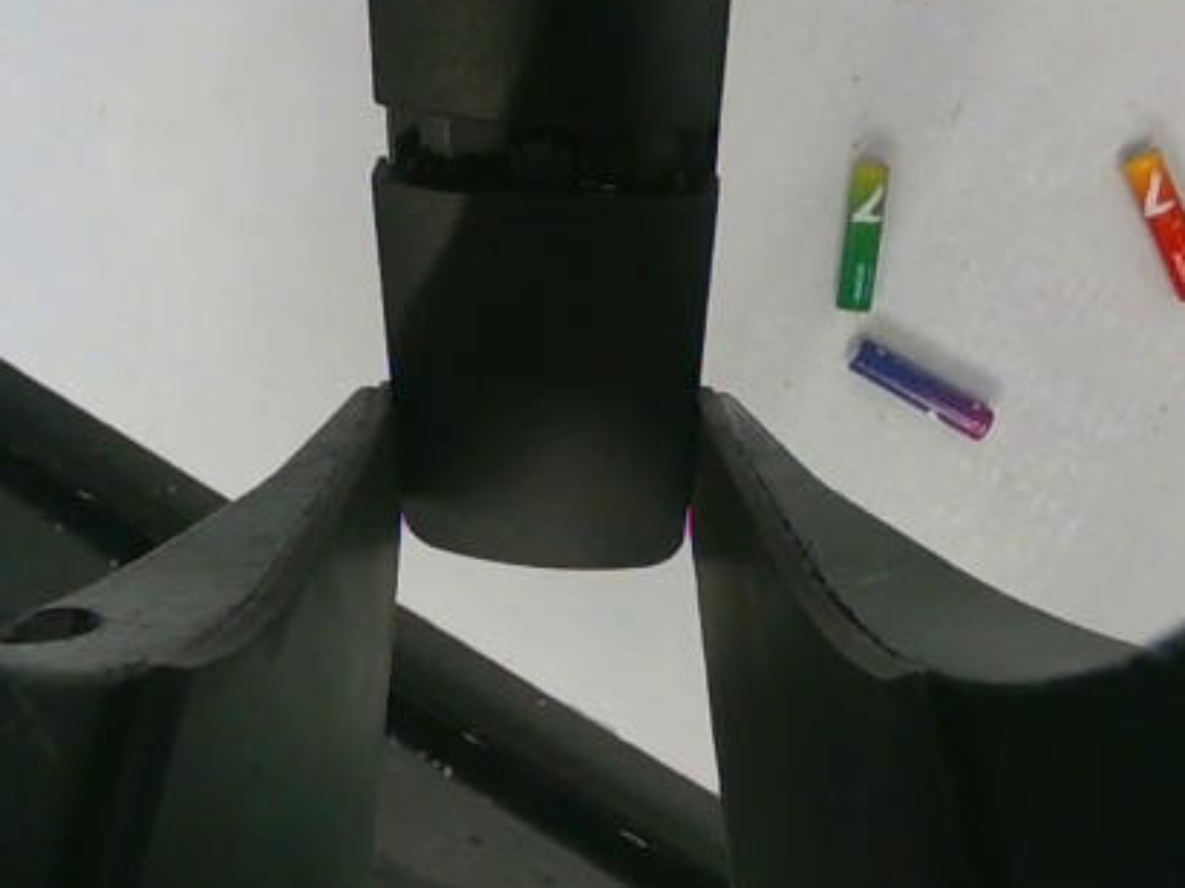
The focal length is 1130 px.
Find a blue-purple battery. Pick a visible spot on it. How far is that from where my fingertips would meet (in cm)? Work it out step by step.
Where the fingertips would meet: pixel (548, 417), depth ≈ 14.9 cm
Blue-purple battery: pixel (932, 396), depth ≈ 32.6 cm
Forward = object depth - fingertip depth = 32.6 - 14.9 = 17.7 cm
Right of the fingertips ≈ 11.0 cm
Down from the fingertips ≈ 1.4 cm
Total distance = √(forward² + right² + down²) = √(17.7² + 11.0² + 1.4²) = 20.9 cm
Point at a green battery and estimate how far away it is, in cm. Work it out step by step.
Position in the image: (869, 194)
Edge pixels: (854, 310), (872, 162)
Apparent size = √((872 - 854)² + (310 - 162)²) = 149 px
True size ≈ 4.3 cm
Distance from the camera = focal length × true size / apparent size = 1130 × 4.3 / 149 = 32.6 cm
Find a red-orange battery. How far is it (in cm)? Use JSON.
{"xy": [1157, 194], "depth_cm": 30.8}
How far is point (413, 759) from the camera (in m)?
0.048
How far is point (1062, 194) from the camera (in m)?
0.321
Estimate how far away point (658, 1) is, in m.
0.115
